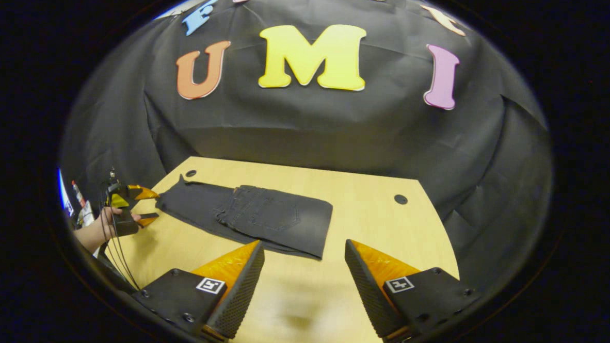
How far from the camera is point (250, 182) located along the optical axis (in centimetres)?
58.4

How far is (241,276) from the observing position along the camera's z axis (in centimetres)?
7.9

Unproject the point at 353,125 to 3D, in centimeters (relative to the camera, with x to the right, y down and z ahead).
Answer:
(16.3, -17.6, 52.0)

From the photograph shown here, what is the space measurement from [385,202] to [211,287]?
0.557 metres

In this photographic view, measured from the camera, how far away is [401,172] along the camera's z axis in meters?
0.619

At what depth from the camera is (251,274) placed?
0.298ft

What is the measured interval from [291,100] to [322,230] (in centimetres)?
46.0

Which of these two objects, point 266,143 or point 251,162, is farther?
point 251,162

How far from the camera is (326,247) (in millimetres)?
365

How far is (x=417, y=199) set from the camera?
51.0cm

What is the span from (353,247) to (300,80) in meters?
0.533

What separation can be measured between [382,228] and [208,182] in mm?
636

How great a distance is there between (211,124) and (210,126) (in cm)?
1.3

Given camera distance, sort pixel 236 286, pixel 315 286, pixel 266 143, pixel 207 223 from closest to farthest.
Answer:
pixel 236 286 → pixel 315 286 → pixel 207 223 → pixel 266 143

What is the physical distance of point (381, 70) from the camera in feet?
1.284

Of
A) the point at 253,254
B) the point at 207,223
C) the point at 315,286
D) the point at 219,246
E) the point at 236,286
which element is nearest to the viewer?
the point at 236,286

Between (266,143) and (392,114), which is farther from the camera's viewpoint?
(266,143)

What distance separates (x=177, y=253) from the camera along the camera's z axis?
0.939ft

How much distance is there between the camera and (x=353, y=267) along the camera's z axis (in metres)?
0.108

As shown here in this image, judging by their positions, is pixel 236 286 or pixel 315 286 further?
pixel 315 286

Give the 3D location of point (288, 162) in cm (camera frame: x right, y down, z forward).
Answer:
(-6.8, -4.1, 67.3)

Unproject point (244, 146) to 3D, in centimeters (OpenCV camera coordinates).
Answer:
(-24.6, -11.9, 64.2)

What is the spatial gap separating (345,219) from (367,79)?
496 millimetres
